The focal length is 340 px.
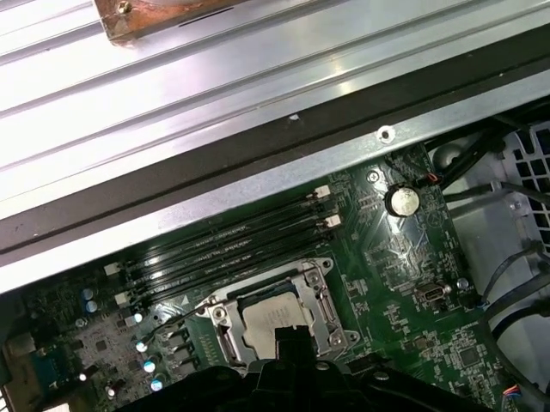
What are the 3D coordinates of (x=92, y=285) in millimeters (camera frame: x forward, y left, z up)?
(237, 127, -53)

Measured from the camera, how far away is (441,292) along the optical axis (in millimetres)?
232

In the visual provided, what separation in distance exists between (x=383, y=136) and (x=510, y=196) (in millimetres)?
224

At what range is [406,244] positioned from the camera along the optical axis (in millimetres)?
243

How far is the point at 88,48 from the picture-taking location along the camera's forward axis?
0.846ft

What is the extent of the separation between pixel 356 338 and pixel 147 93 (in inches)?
9.41

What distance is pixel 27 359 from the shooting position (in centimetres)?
22.0

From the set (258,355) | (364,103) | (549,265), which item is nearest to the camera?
(364,103)

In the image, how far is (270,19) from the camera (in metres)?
0.262

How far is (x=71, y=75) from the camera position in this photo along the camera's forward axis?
0.258 metres

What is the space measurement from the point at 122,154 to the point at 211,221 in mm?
90

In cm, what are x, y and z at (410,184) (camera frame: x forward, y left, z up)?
(24.4, -9.8, 1.8)

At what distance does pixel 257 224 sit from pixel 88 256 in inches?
6.03

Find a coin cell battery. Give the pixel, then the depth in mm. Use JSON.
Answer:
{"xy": [401, 200], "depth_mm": 238}

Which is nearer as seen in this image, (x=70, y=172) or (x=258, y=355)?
(x=258, y=355)

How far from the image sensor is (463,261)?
24.0cm

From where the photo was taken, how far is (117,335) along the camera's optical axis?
0.780 feet

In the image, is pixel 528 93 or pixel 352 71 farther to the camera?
pixel 352 71
